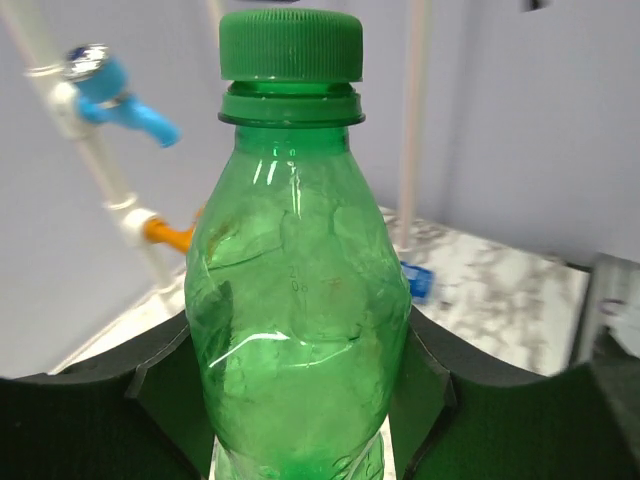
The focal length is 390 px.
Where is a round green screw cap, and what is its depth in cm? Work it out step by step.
Location: (296, 45)
Edges: (220, 45), (362, 45)
Span in pixels = 362 - 220 = 142 px
Actual span ≈ 2.8 cm
Depth = focal length · actual span / span in pixels = 390 · 2.8 / 142 = 7.7 cm
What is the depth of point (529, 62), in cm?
63.6
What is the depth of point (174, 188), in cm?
77.1
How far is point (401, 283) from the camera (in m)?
0.10
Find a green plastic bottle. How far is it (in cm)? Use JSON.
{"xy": [296, 289], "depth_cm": 8.1}
